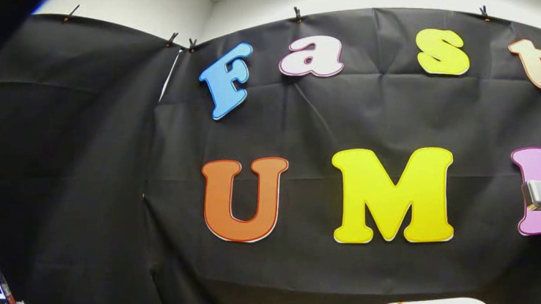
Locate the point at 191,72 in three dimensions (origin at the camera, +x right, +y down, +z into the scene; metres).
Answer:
(-0.326, -0.366, 0.938)

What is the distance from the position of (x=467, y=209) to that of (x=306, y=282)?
1.674 ft

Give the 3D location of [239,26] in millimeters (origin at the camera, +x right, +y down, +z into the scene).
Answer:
(-167, -612, 958)

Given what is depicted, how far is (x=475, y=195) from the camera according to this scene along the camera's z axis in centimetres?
51.1

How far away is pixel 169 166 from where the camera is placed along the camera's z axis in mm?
840

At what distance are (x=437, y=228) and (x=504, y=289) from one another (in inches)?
13.07

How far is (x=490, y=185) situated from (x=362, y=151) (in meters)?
0.40

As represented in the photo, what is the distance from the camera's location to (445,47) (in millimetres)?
648

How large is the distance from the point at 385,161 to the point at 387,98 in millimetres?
217

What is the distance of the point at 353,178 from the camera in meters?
0.63

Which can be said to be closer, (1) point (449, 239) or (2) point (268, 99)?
(1) point (449, 239)

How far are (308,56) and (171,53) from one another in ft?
2.02

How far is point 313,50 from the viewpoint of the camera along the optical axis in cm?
79.1

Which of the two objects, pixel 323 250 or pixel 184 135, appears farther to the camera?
pixel 184 135

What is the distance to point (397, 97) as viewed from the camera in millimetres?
656

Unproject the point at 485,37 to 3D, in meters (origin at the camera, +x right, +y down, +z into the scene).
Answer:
(0.734, -0.578, 0.613)

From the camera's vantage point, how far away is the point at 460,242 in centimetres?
48.9

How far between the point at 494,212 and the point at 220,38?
119.9 centimetres

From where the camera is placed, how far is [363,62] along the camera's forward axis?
723mm

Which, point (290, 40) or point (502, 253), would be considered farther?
point (290, 40)

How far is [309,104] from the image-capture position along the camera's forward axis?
2.400 ft
